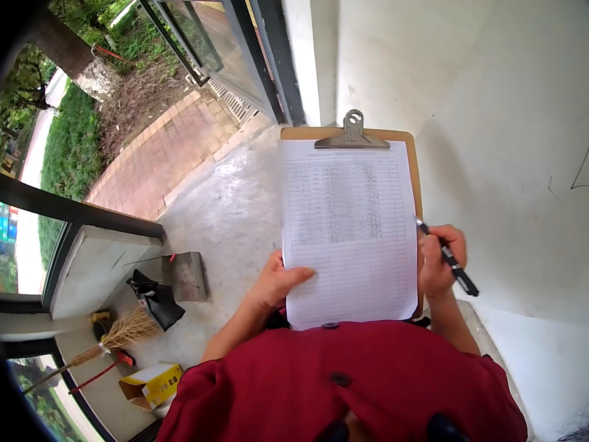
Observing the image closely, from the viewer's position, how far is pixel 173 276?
1490 mm

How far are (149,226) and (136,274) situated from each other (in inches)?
18.05

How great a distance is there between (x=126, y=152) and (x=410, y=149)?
428.9 centimetres

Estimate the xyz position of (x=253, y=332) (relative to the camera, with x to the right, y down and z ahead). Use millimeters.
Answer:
(-69, 179, 329)

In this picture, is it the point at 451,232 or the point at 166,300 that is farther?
the point at 166,300

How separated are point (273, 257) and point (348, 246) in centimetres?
11.6

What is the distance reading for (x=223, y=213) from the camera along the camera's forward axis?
5.247 feet

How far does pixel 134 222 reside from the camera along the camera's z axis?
1.340 metres

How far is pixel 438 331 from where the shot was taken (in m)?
0.270

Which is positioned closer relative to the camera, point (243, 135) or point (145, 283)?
point (145, 283)

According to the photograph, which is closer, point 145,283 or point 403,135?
point 403,135

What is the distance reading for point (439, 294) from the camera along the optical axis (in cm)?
25.9

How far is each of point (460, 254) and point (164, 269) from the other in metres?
1.719

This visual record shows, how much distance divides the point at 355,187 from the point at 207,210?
151.3cm

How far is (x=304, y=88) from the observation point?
116.2cm

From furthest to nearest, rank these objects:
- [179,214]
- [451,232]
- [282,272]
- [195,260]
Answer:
[179,214]
[195,260]
[282,272]
[451,232]

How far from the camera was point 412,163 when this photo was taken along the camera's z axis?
33.1 cm

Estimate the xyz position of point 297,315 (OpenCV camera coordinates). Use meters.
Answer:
(0.003, 0.145, 0.328)

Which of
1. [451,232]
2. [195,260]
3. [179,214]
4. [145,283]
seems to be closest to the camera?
[451,232]

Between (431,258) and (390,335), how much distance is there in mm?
111

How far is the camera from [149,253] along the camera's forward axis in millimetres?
1474

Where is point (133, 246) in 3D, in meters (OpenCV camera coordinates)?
(-1.154, 0.180, 1.305)

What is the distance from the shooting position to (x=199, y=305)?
146.6 centimetres
